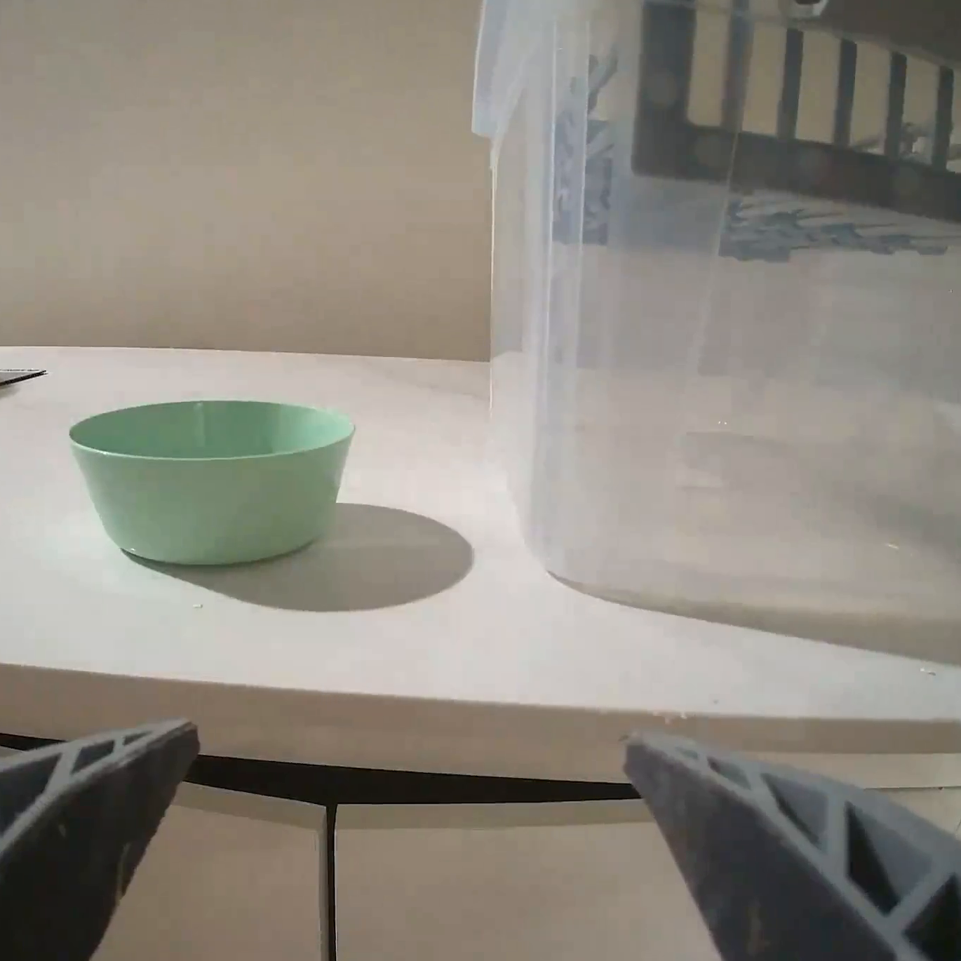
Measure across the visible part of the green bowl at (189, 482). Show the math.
Physical span ≈ 9.8 cm
Opposite edges: (85, 482), (339, 482)
Span in the image = 339 - 85 = 254 px
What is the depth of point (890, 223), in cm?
18.5
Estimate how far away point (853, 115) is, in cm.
17.2
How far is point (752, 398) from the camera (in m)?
0.215
